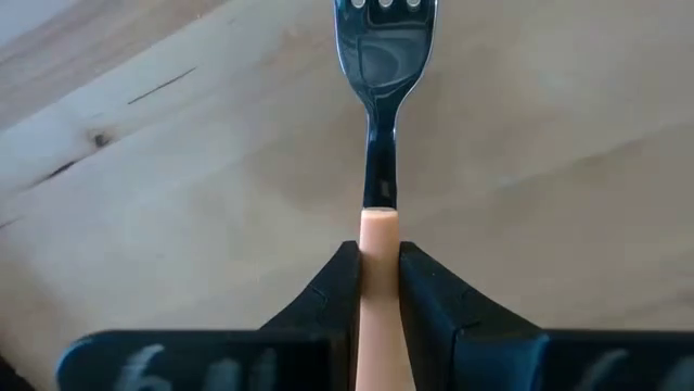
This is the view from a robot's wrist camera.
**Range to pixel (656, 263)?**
12.7 cm

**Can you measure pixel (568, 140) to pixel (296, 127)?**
8.9 cm

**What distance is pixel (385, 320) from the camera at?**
9.6 cm

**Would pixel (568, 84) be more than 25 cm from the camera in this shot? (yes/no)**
no

